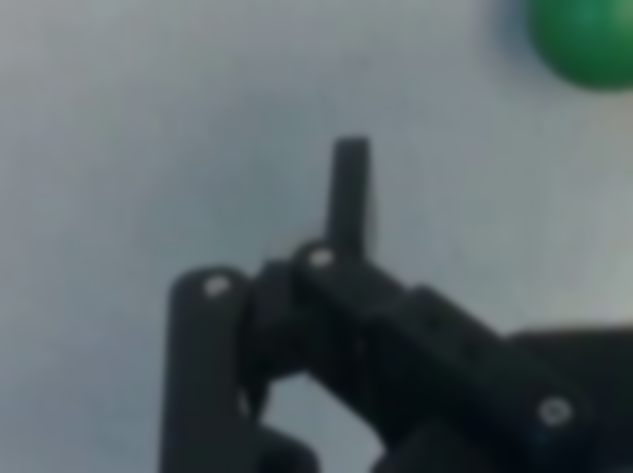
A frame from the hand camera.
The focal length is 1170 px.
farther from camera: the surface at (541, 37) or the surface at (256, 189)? The surface at (256, 189), by depth.
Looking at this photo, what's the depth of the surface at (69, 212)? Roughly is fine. Around 39 cm.
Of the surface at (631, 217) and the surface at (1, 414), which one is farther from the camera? The surface at (1, 414) is deeper.
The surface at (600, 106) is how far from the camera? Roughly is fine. It's about 34 cm away.
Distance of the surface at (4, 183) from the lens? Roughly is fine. 38 cm, roughly.
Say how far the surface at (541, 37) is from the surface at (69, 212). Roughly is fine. Around 17 cm.
